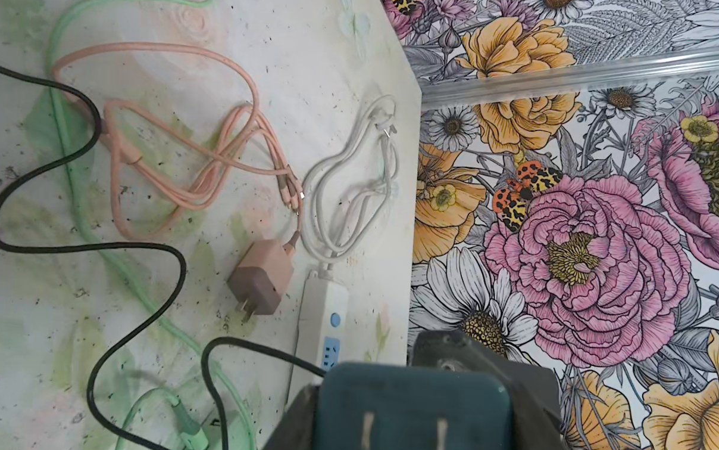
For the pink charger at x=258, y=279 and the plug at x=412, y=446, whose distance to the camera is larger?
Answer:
pink charger
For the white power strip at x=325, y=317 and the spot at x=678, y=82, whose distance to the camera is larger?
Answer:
spot at x=678, y=82
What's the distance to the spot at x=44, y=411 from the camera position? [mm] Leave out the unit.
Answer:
232
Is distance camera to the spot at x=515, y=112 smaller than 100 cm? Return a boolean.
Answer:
True
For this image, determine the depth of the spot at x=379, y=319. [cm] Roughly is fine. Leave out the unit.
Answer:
63
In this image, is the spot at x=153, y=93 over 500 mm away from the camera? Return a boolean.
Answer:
False
